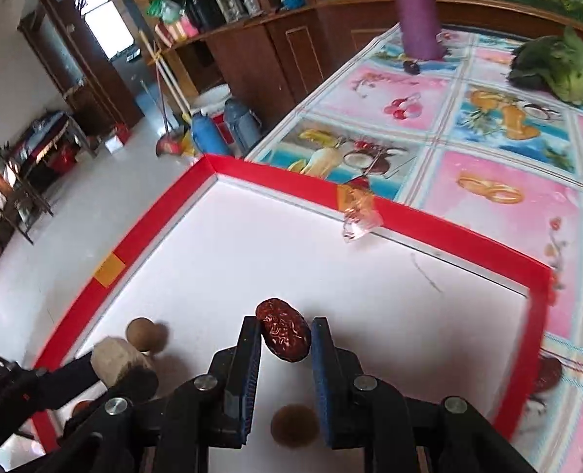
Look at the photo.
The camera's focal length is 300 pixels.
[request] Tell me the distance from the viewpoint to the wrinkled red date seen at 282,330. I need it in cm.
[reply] 11.7 cm
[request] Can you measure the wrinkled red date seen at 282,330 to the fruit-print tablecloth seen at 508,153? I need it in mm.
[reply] 230 mm
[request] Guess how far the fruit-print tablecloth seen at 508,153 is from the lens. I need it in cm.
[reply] 19.7 cm
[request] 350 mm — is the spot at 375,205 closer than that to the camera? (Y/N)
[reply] Y
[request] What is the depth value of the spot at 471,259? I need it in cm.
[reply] 14.4 cm
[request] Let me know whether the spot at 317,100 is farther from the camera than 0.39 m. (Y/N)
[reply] N
